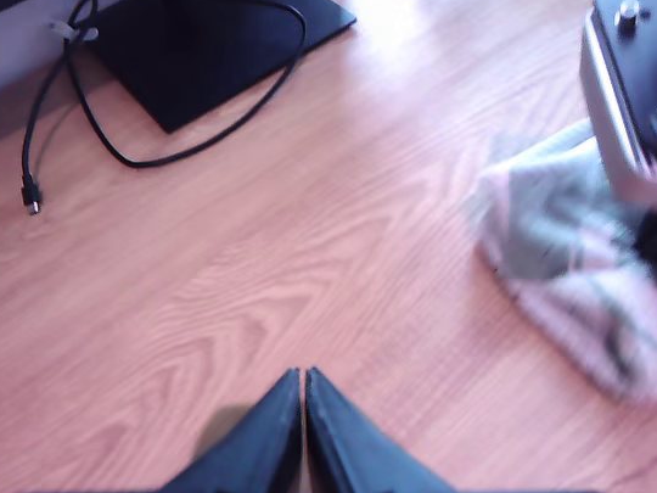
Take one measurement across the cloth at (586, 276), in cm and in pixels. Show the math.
Real size ~ 7.1 cm
Edge pixels: (526, 315), (633, 247)
Size in pixels = sqrt((633 - 526)**2 + (315 - 247)**2) = 127 px
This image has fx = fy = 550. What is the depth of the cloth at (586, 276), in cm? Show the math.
Distance = focal length * real size / size in pixels = 550 * 7.1 / 127 = 30.7 cm
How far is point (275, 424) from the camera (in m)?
0.10
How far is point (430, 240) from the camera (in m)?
0.32
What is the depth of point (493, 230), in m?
0.32
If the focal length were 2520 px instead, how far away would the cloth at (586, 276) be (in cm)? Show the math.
Distance = focal length * real size / size in pixels = 2520 * 7.1 / 127 = 140.9 cm
